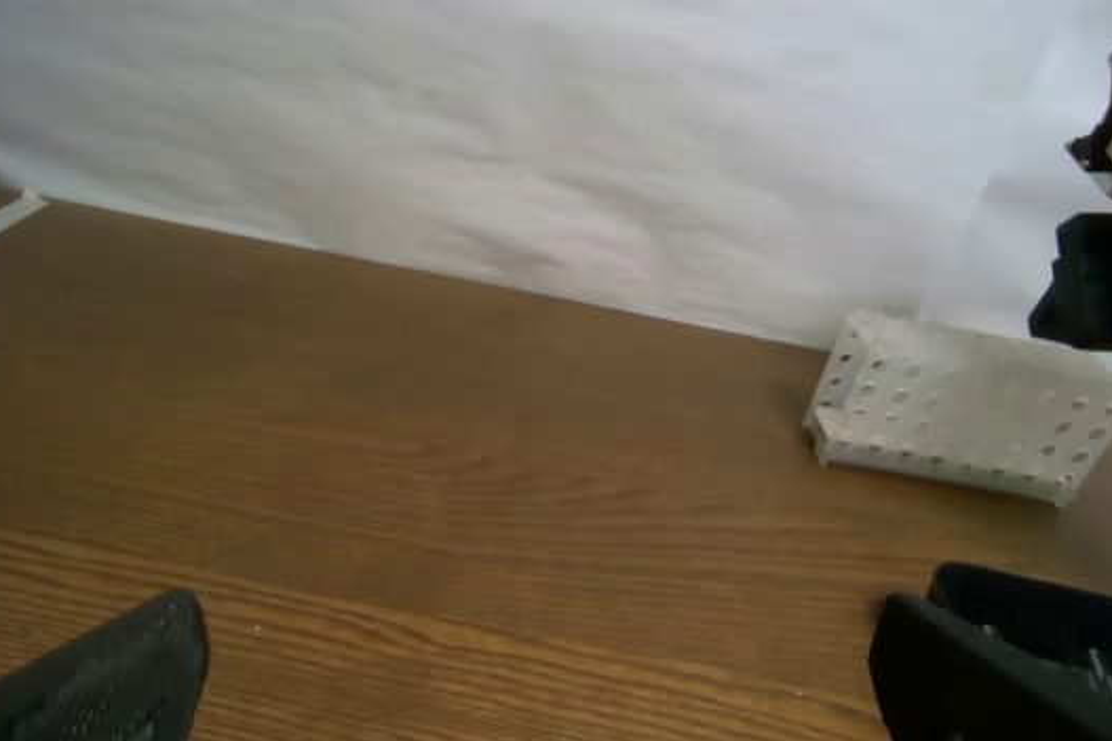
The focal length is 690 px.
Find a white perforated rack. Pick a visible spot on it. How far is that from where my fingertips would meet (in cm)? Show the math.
Where the fingertips would meet: at (535, 635), depth ≈ 9.6 cm
White perforated rack: at (954, 404), depth ≈ 45.1 cm
Forward = object depth - fingertip depth = 45.1 - 9.6 = 35.5 cm
Right of the fingertips ≈ 27.9 cm
Down from the fingertips ≈ -2.1 cm
Distance = √(forward² + right² + down²) = √(35.5² + 27.9² + (-2.1)²) = 45.2 cm
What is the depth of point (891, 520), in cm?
43.0
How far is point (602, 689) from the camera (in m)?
0.293
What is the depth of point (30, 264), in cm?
53.9
